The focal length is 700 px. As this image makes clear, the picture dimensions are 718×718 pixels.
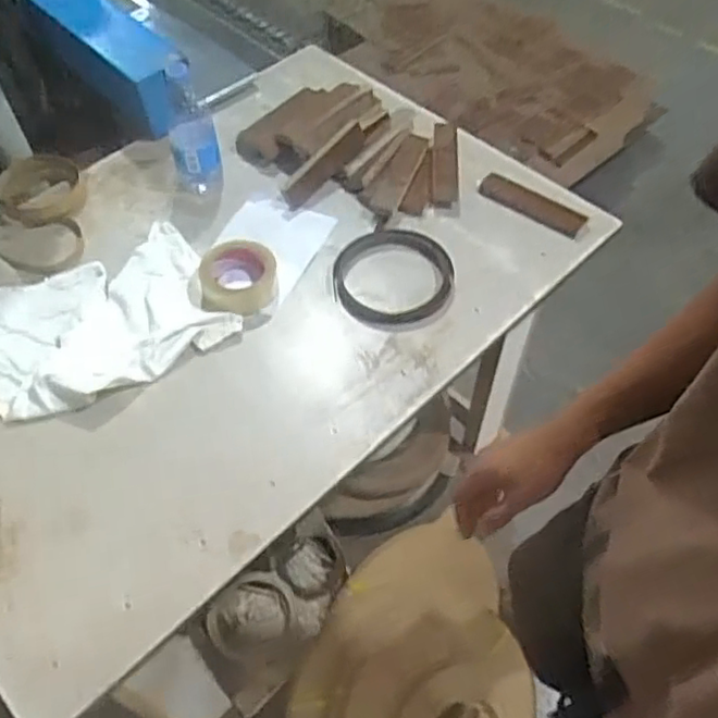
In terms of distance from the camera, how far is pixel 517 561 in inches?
38.97

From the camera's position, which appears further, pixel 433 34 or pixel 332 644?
pixel 433 34

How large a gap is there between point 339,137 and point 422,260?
0.270 m

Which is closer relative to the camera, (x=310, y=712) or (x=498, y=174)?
(x=498, y=174)

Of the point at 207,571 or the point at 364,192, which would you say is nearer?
the point at 207,571

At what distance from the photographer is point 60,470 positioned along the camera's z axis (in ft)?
2.719

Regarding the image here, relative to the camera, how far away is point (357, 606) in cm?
126.8

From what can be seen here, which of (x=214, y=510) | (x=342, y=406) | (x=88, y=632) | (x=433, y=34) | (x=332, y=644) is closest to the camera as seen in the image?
(x=88, y=632)

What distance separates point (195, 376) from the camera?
2.995ft

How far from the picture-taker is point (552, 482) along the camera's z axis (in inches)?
29.03

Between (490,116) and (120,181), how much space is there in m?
1.484

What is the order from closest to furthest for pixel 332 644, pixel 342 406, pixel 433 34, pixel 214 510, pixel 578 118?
pixel 214 510 → pixel 342 406 → pixel 332 644 → pixel 578 118 → pixel 433 34

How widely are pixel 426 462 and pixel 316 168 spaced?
653 mm

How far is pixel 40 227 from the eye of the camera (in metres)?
1.071

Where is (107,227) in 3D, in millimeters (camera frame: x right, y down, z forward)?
(-390, -203, 1088)

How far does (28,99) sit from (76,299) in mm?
754

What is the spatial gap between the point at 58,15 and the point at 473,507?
979 millimetres

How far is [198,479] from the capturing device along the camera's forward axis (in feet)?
2.725

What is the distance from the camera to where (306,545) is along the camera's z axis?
4.460 feet

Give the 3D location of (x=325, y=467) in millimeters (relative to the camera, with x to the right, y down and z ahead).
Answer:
(-40, 129, 839)

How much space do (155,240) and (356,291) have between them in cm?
31.5

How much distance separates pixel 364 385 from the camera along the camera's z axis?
3.007 ft

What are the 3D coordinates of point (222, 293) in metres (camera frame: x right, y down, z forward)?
(-0.189, -0.091, 0.972)
